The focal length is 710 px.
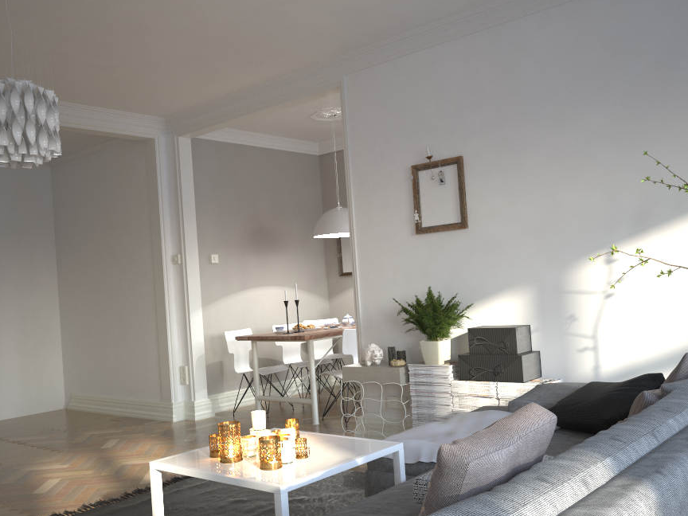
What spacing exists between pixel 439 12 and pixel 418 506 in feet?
10.8

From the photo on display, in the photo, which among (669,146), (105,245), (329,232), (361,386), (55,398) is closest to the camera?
(669,146)

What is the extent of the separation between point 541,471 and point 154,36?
3.92 meters

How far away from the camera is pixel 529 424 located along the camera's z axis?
154cm

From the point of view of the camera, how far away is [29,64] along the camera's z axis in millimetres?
4808

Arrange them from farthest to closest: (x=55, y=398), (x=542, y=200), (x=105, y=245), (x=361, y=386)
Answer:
(x=55, y=398) → (x=105, y=245) → (x=361, y=386) → (x=542, y=200)

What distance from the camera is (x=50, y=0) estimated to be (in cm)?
383

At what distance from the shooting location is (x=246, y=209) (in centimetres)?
730

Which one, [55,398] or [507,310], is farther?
[55,398]

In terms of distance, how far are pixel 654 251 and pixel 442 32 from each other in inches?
75.8

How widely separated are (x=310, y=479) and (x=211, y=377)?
4617 mm

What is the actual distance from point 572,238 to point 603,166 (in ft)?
1.45

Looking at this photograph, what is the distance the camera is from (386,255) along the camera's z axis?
4995 millimetres

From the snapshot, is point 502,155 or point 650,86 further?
point 502,155

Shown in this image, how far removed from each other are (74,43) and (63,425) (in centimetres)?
372

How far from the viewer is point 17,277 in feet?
24.2

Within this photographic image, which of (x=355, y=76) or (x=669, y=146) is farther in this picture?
(x=355, y=76)

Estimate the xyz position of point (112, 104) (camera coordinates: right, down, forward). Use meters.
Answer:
(-1.95, -1.29, 5.92)

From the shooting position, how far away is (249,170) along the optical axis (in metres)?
7.38

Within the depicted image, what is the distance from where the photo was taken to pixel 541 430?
5.11ft

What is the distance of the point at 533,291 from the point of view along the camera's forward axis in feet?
14.1

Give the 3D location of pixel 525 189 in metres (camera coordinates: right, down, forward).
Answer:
(1.10, -0.42, 4.32)

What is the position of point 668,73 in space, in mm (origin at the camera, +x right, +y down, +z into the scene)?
(1710, -971, 3803)
